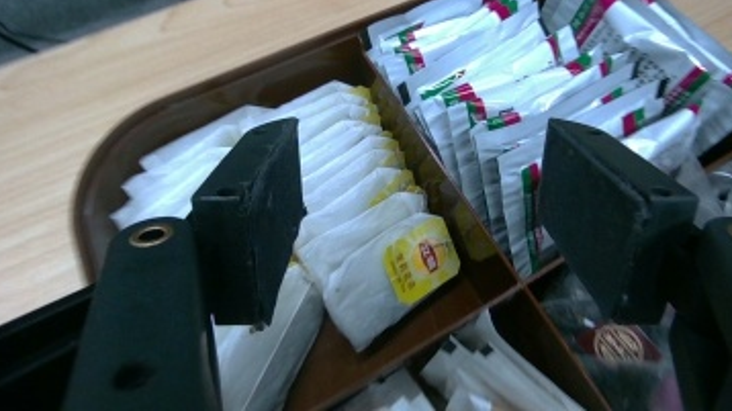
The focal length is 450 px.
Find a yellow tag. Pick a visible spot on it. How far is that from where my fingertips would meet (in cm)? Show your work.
Where the fingertips would meet: at (430, 173), depth: about 11.2 cm
Yellow tag: at (422, 262), depth: about 18.3 cm
Ahead = object depth - fingertip depth = 18.3 - 11.2 = 7.1 cm
Right of the fingertips: about 0.3 cm
Down from the fingertips: about 3.8 cm
Straight-line distance = sqrt(ahead^2 + right^2 + down^2) = sqrt(7.1^2 + 0.3^2 + 3.8^2) = 8.1 cm
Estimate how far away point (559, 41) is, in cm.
20.1
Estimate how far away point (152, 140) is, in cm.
18.2
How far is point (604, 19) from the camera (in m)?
0.194
